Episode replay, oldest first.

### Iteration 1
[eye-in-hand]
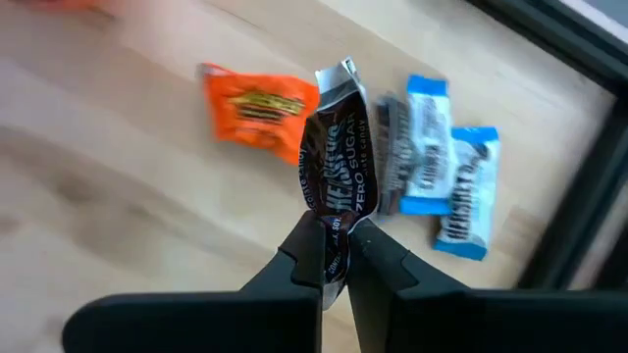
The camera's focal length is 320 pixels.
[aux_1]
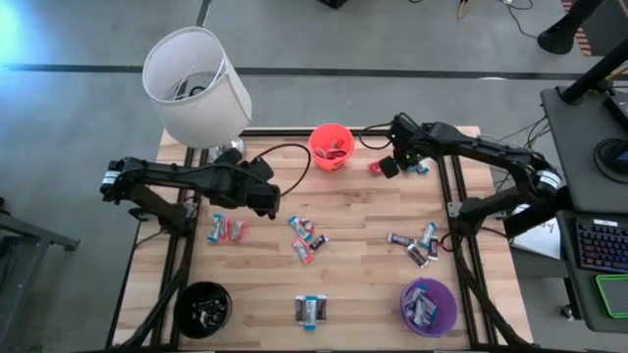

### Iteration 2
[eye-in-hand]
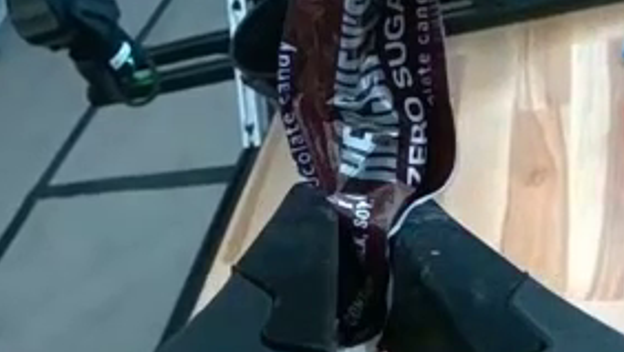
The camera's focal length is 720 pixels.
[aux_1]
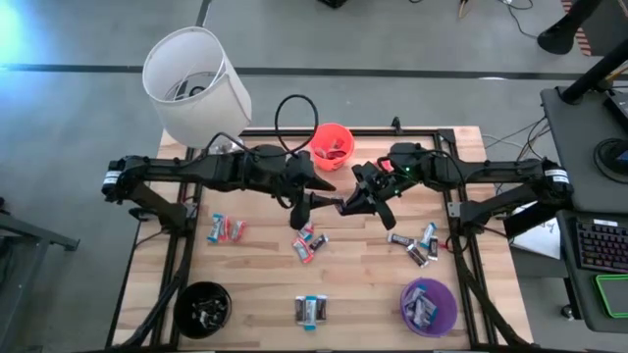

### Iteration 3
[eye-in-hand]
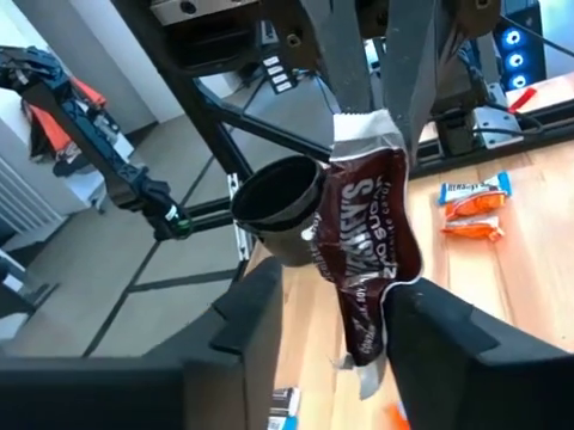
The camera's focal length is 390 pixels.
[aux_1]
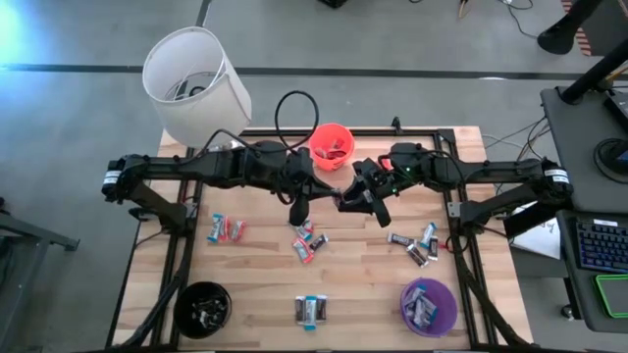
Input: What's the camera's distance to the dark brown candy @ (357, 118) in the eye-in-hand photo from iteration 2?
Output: Estimated at 9.6 centimetres.
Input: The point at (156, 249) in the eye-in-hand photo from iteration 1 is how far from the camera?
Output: It's about 21.1 centimetres away.
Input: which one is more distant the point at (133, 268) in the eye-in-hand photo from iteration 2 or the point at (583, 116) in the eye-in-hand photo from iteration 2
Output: The point at (133, 268) in the eye-in-hand photo from iteration 2 sits farther back.
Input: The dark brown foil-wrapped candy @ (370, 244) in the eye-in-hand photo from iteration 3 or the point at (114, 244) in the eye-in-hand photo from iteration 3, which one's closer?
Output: The dark brown foil-wrapped candy @ (370, 244) in the eye-in-hand photo from iteration 3 is nearer.
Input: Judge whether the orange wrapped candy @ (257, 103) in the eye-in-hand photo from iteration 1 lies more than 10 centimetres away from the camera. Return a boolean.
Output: true
